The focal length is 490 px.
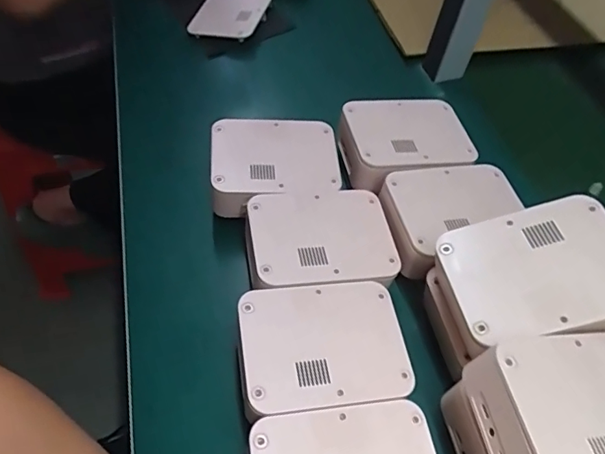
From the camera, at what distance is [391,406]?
355 mm

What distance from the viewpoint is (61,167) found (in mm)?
935

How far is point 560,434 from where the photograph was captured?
0.284 metres

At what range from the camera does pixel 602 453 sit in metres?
0.283

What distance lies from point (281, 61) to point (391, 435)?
0.564 metres

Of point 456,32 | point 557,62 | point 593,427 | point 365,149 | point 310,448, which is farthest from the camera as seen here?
point 557,62

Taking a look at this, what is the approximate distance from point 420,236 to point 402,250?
2.0 cm

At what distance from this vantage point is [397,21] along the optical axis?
0.844m

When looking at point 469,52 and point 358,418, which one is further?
point 469,52

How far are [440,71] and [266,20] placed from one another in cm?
25.9

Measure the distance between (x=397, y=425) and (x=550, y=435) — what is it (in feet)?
0.331

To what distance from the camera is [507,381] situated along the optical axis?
0.978ft

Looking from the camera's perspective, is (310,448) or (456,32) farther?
(456,32)

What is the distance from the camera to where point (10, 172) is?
0.987 meters

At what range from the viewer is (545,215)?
37.9 cm

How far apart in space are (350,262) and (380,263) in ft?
0.087

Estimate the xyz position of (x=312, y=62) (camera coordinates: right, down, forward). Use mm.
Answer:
(15, -256, 758)

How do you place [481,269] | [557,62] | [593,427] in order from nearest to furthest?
[593,427]
[481,269]
[557,62]

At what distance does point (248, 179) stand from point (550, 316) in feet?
0.912

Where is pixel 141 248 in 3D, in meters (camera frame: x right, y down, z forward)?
(-0.337, 0.044, 1.006)

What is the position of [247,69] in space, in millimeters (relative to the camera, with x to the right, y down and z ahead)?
(-82, -234, 720)

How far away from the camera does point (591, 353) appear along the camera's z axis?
1.070 feet

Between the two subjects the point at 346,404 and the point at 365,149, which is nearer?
the point at 346,404
